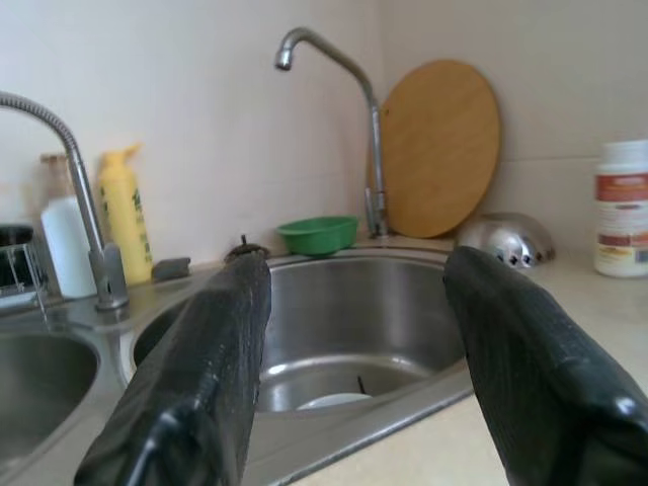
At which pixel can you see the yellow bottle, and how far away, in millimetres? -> [123, 218], 561 mm
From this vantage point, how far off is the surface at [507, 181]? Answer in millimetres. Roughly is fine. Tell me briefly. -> Looks like 586 mm.
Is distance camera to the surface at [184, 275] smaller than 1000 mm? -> Yes.
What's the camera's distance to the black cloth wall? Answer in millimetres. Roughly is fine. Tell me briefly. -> I can't find the black cloth wall in this picture.
